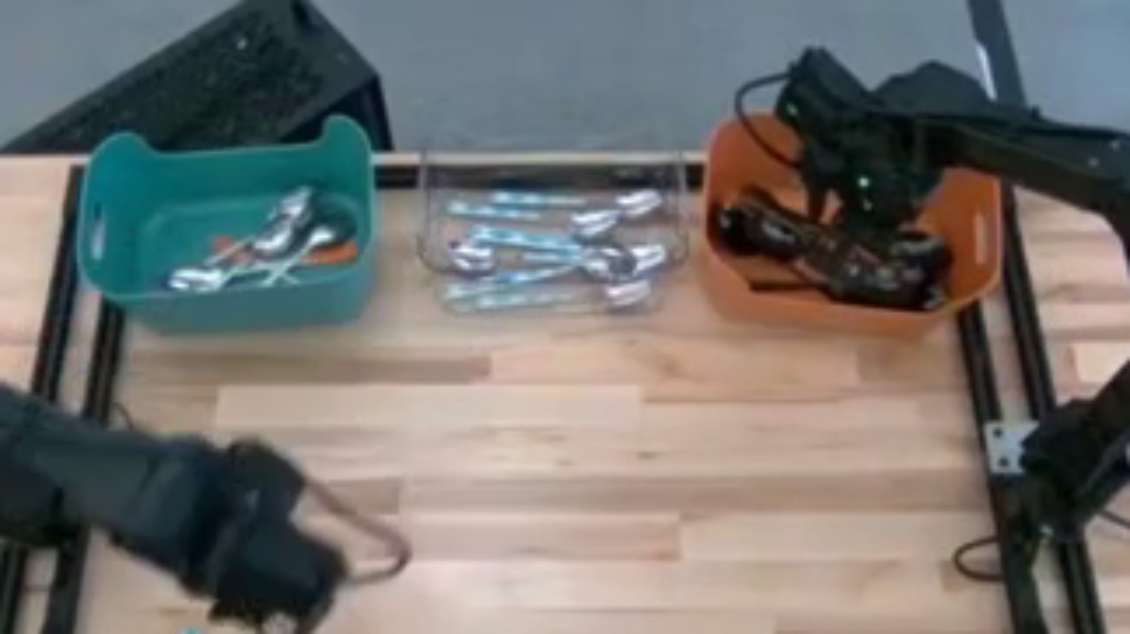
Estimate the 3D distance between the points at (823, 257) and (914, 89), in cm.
20.7
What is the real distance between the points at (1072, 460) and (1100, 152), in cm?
28.3
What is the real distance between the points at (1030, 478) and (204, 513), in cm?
67.0
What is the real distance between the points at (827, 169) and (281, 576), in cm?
58.9
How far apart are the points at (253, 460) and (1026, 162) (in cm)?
58.5
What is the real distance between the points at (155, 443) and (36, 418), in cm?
6.9
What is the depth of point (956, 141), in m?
0.804
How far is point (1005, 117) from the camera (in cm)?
78.5
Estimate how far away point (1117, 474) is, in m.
0.958
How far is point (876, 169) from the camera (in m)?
0.886
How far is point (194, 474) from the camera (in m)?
0.654
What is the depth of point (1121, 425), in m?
0.837
